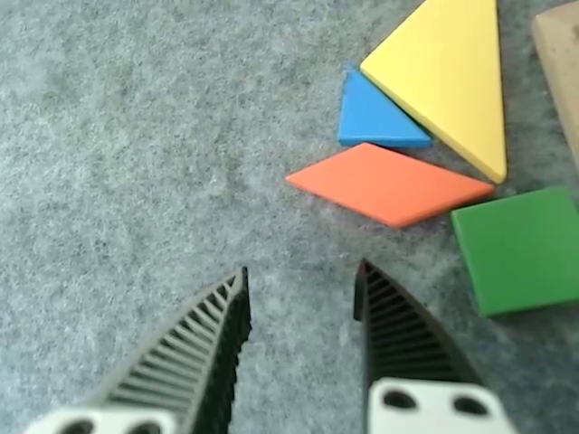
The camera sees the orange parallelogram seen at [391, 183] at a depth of 0.137 metres.
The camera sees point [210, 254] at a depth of 0.168 metres.
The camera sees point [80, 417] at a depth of 0.070 metres.
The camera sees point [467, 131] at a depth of 0.134 metres.
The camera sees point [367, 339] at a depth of 0.094 metres.
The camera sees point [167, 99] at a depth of 0.190 metres.
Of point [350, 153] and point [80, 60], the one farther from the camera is point [80, 60].
